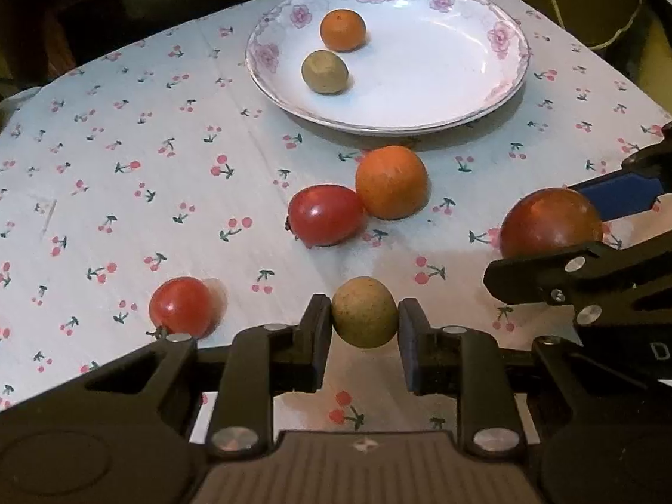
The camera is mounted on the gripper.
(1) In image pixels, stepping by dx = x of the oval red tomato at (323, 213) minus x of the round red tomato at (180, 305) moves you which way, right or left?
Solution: right
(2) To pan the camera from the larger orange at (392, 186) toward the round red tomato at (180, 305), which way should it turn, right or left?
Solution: left
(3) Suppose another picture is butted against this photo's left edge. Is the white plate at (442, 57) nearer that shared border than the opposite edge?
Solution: no
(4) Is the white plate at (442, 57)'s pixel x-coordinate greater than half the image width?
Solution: yes
